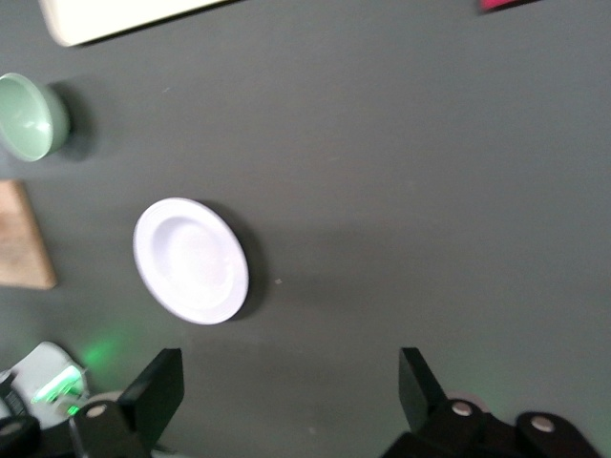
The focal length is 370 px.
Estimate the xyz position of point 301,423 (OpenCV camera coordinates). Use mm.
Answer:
(-13, 353, 672)

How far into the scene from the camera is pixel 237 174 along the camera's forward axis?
0.549 meters

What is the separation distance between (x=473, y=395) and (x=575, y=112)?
38.8cm

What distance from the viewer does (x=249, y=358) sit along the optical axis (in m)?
0.664

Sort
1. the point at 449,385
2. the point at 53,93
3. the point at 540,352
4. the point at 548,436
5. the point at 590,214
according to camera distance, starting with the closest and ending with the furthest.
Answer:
the point at 548,436 < the point at 590,214 < the point at 540,352 < the point at 449,385 < the point at 53,93

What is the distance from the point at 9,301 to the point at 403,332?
0.960 m

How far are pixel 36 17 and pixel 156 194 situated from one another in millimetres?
336

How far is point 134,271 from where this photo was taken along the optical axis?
705 millimetres

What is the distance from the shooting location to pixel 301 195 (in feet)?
1.709

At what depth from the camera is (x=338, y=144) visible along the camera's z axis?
1.570 feet

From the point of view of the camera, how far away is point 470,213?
44.7 centimetres

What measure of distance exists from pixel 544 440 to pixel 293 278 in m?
0.491

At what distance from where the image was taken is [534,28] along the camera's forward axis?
0.368 metres

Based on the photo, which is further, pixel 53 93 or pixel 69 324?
pixel 69 324

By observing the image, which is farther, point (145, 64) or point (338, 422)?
point (338, 422)

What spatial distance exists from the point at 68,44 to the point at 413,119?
0.549 meters

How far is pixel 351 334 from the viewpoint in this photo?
0.567 m

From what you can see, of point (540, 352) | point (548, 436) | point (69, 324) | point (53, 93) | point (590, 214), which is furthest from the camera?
point (69, 324)

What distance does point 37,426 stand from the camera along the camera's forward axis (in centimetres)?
10.5

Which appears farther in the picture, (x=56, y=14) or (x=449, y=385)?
(x=56, y=14)

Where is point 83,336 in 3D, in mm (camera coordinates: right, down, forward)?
(-517, 244, 842)

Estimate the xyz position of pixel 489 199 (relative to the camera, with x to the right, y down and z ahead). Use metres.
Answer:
(0.214, -0.036, 0.435)

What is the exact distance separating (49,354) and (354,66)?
0.948 meters
